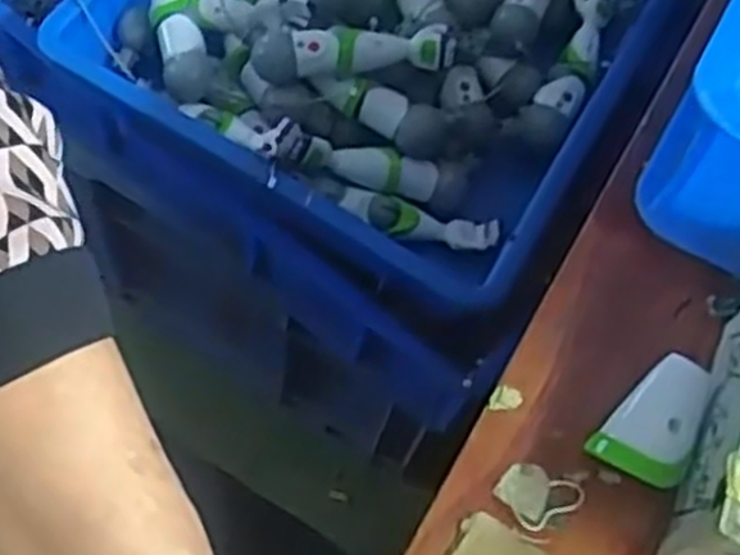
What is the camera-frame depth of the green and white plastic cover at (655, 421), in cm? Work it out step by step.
Edges: (685, 356), (625, 475)
Real size parallel to the image plane ≈ 4.4 cm
Apparent size = √((685 − 625)² + (475 − 356)²) = 133 px
Focal length ≈ 980 px
Depth = focal length × real size ÷ apparent size = 980 × 4.4 ÷ 133 = 32.4 cm
